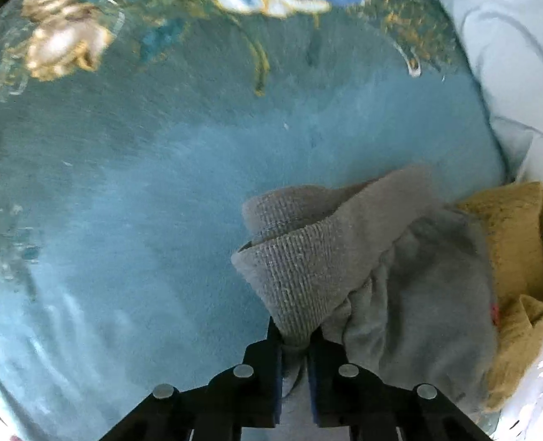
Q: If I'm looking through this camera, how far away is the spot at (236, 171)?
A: 0.151 meters, roughly.
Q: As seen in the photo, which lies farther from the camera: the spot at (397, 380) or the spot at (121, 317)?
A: The spot at (121, 317) is further.
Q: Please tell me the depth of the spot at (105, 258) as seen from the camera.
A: Roughly 0.134 meters.
